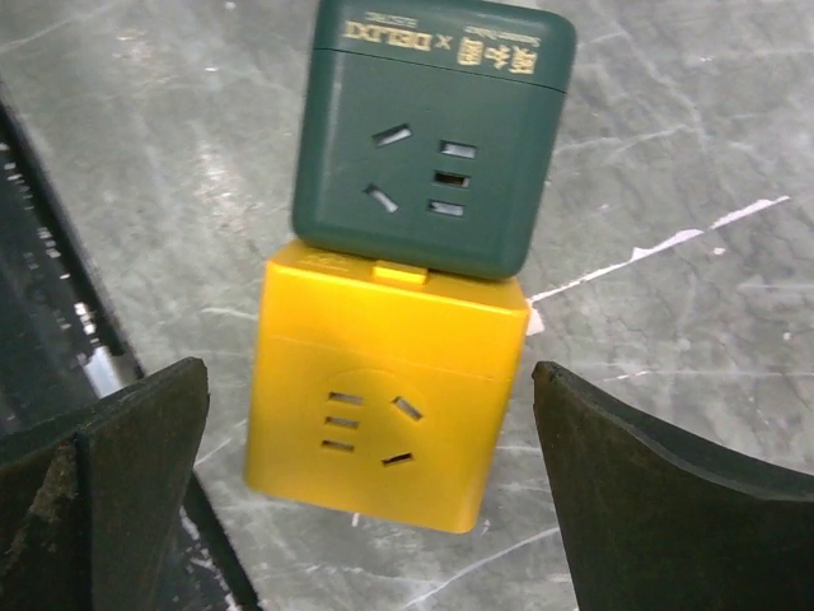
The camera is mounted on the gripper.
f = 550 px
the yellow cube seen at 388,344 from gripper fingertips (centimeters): 3.2
